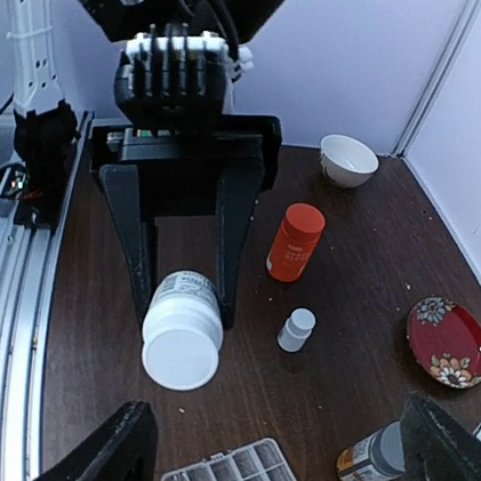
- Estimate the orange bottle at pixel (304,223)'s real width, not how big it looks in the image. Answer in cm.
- About 5.1 cm
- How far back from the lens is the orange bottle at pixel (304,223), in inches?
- About 19.0 in
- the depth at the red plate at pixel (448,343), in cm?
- About 52.4 cm
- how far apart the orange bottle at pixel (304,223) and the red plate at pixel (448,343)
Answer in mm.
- About 294 mm
